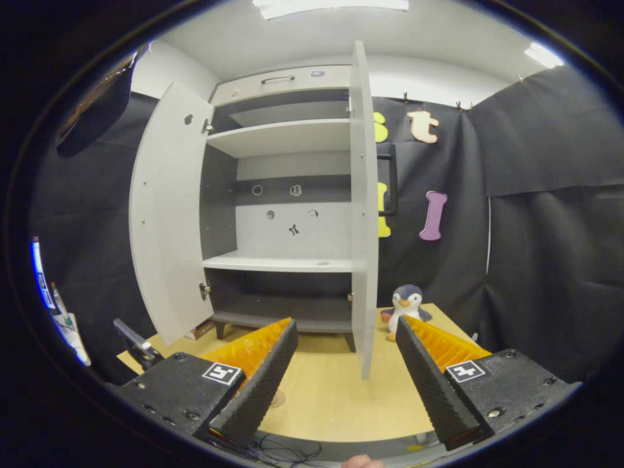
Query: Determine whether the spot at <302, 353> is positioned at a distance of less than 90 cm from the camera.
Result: yes
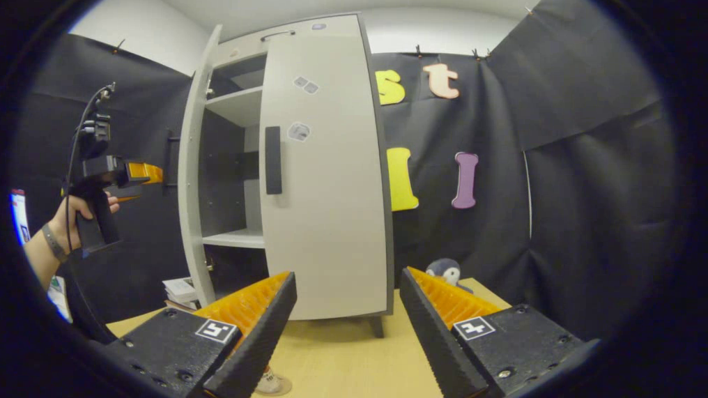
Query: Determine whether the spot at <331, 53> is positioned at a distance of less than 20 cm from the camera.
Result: no
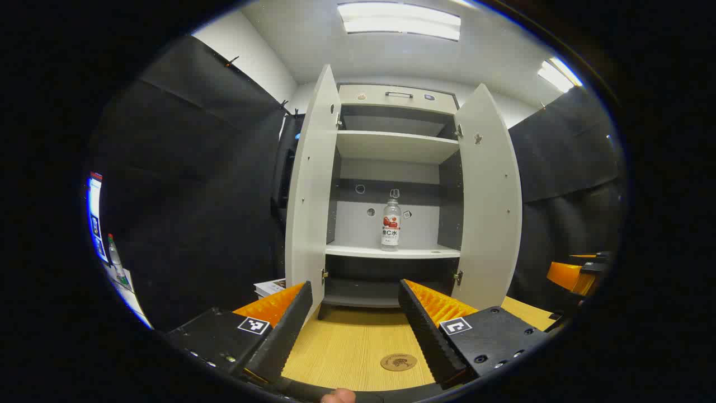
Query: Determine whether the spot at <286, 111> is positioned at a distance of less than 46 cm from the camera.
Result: no
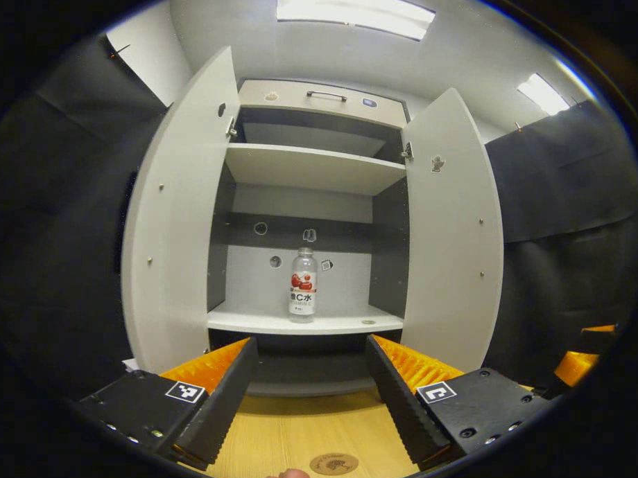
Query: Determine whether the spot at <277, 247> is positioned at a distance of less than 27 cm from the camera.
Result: no
